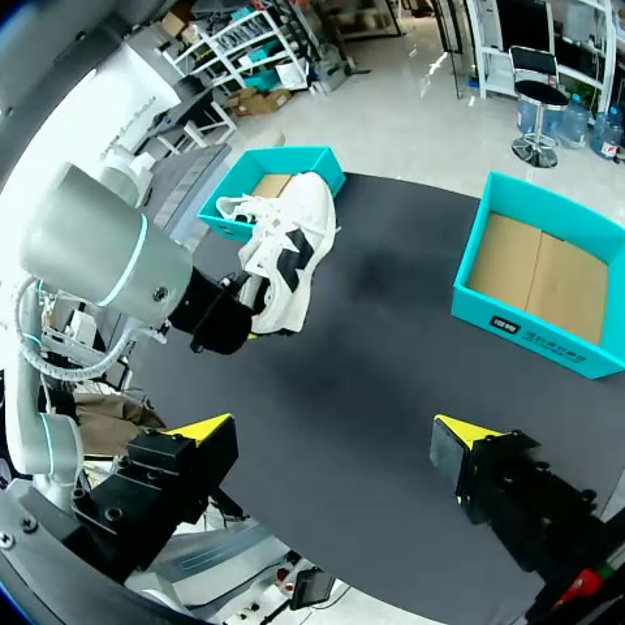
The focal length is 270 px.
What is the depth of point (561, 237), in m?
0.465
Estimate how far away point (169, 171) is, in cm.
141.2
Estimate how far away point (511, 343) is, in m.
0.472
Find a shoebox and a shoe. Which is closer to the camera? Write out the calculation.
Shoebox: at (547, 279), depth ≈ 46.8 cm
Shoe: at (293, 235), depth ≈ 40.9 cm
Depths: 40.9 < 46.8
Closer: shoe
